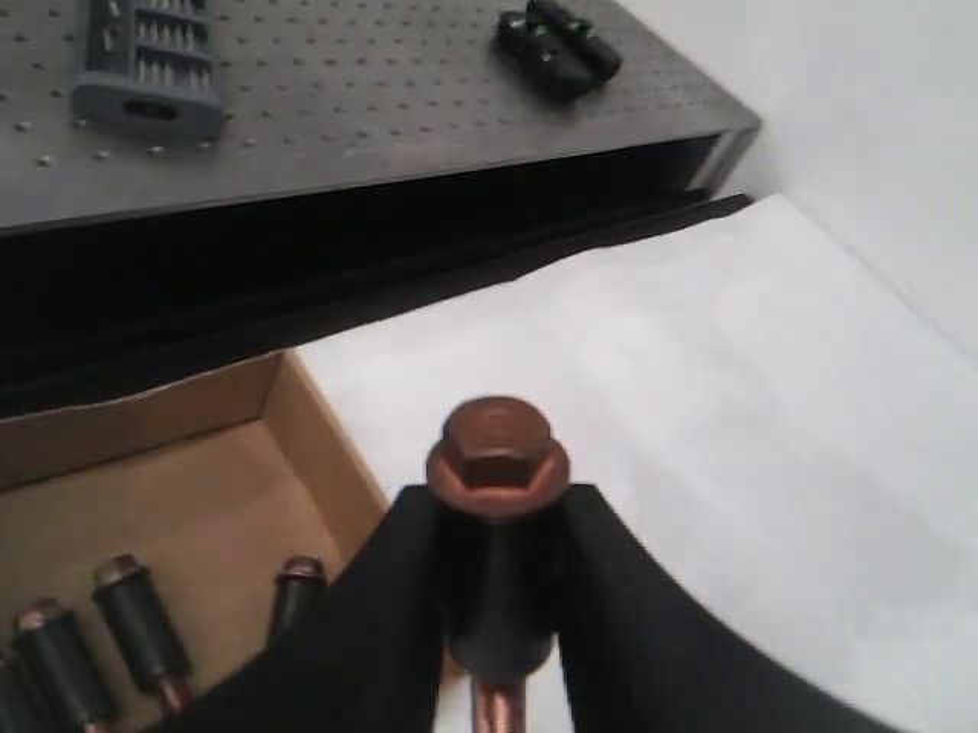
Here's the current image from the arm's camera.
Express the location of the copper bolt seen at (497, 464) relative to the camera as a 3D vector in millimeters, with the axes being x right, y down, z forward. (1, 17, 99)
